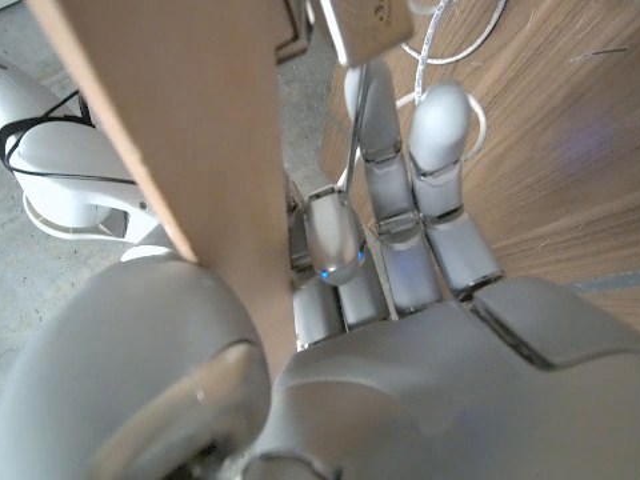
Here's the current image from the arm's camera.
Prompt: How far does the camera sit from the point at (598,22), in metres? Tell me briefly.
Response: The z-distance from the camera to the point at (598,22) is 0.230 metres.

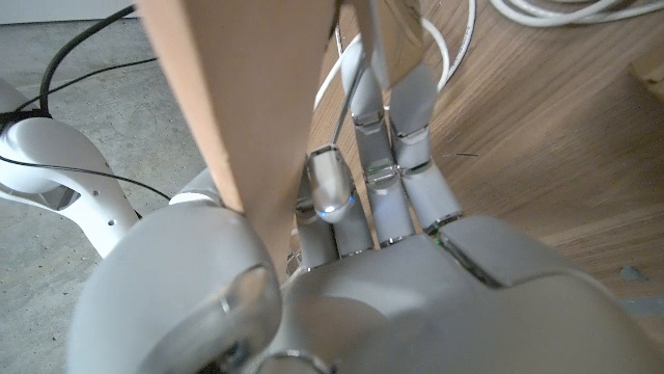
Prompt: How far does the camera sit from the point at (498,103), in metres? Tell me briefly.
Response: The z-distance from the camera to the point at (498,103) is 0.223 metres.

